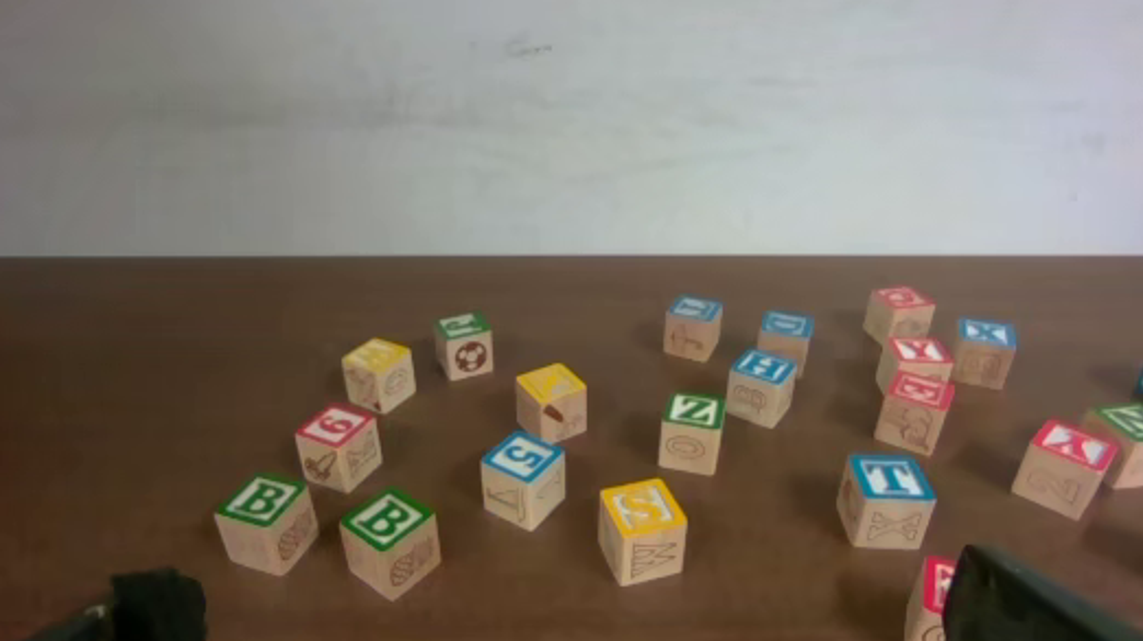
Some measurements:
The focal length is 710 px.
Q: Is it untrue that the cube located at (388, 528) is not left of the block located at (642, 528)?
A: yes
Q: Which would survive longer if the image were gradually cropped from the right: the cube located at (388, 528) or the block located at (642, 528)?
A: the cube
